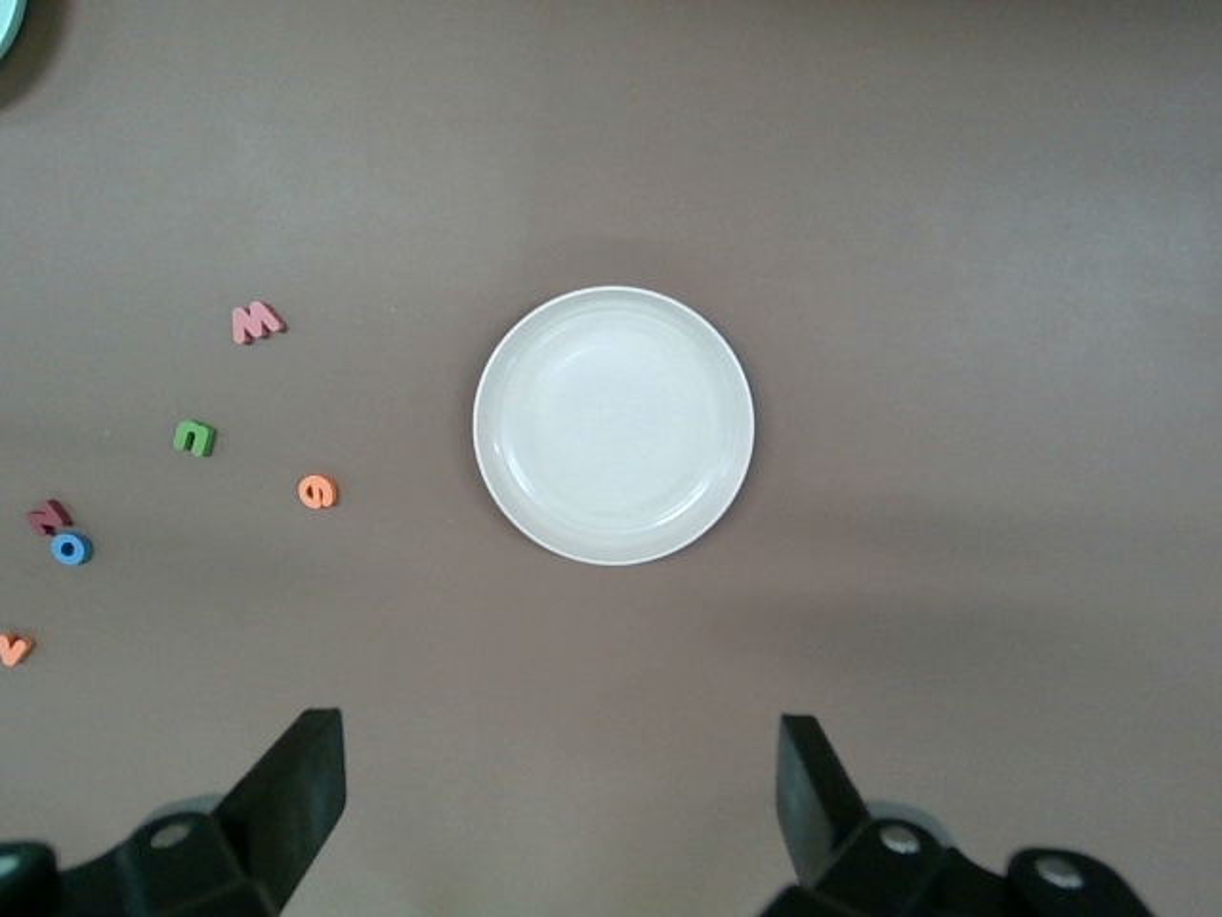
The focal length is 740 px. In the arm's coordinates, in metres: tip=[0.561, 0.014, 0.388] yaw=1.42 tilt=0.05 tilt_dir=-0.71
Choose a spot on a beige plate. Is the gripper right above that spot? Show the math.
Beige plate: pixel (611, 426)
Going straight down, the gripper lands at: (609, 459)
Gap right in the picture ≈ 0.001 m
Gap up in the picture ≈ 0.024 m
Picture right, in the arm's axes = (cos(yaw), sin(yaw)) = (cos(1.42), sin(1.42)) = (0.150, 0.989)
Picture up, in the arm's axes = (-sin(yaw), cos(yaw)) = (-0.989, 0.150)
Move = gap right × picture right + gap up × picture up = 0.001 × (0.150, 0.989) + 0.024 × (-0.989, 0.150) = (-0.024, 0.005) m
Target = tip + move = (0.561, 0.014) + (-0.024, 0.005) = (0.537, 0.019) m
Length of the move = √((-0.024)² + 0.005²) = 0.025 m
Lined up (within 0.02 m)? 0.025 ≥ 0.02, so no
